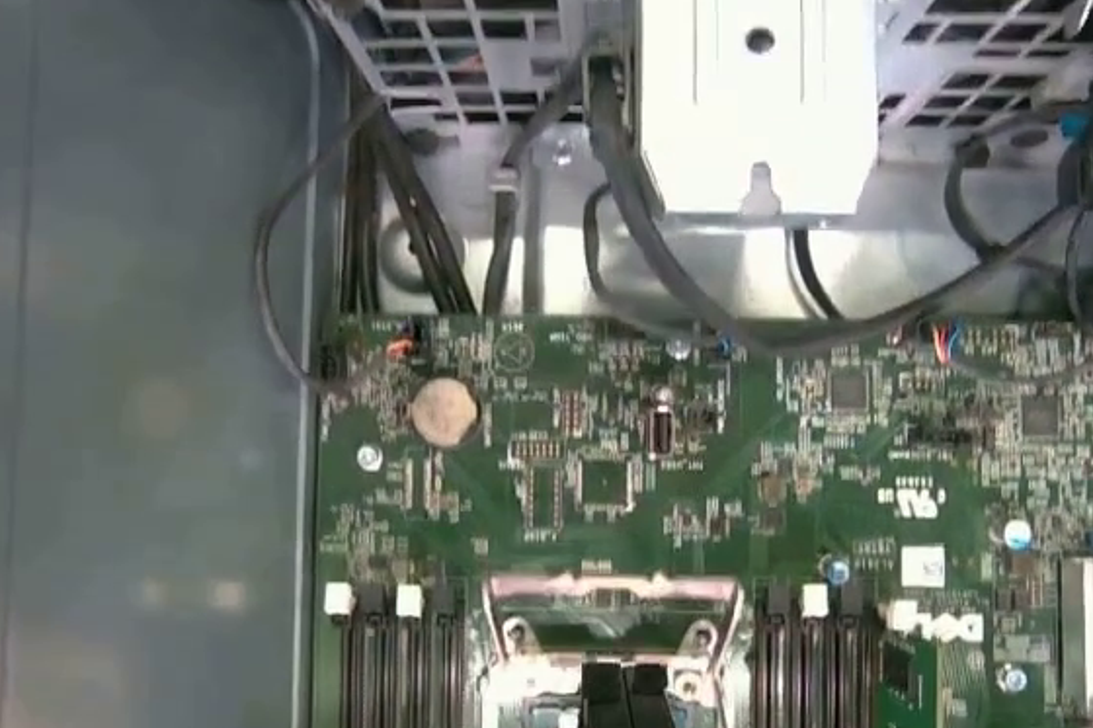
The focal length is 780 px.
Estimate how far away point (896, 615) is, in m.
0.211
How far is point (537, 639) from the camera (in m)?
0.233
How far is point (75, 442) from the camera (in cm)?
12.7
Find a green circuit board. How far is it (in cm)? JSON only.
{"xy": [596, 455], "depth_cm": 23.6}
